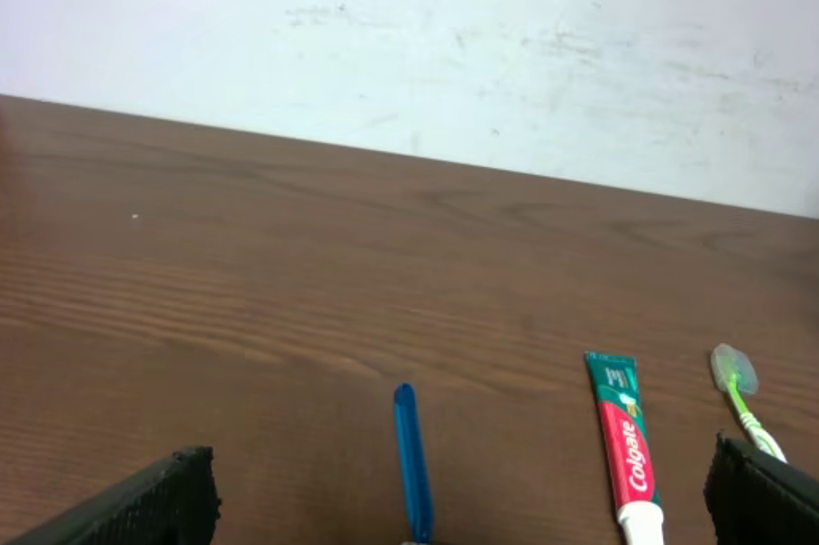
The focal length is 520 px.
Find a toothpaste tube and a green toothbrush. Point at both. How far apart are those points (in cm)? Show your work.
Toothpaste tube: pixel (613, 367), depth ≈ 34.0 cm
Green toothbrush: pixel (737, 380), depth ≈ 34.7 cm
Difference in the image plane ≈ 8.7 cm
Depth difference = 34.7 − 34.0 = 0.7 cm
Distance = √(difference in the image plane² + depth difference²) = √(8.7² + 0.7²) = 8.7 cm
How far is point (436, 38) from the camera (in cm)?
51.7
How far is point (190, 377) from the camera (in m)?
0.300
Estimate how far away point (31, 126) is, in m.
0.529
